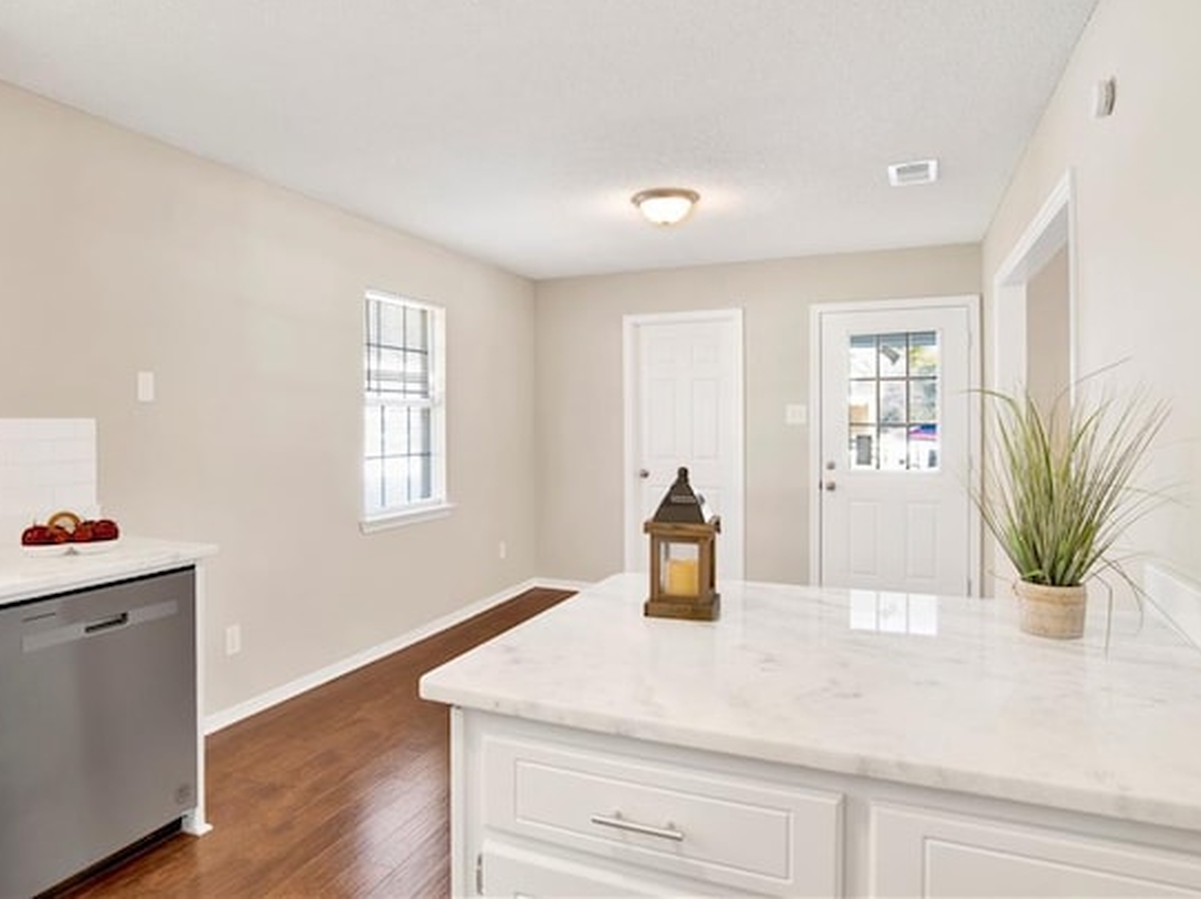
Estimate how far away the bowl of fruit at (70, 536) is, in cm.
240.0
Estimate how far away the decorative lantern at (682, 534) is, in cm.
155.8
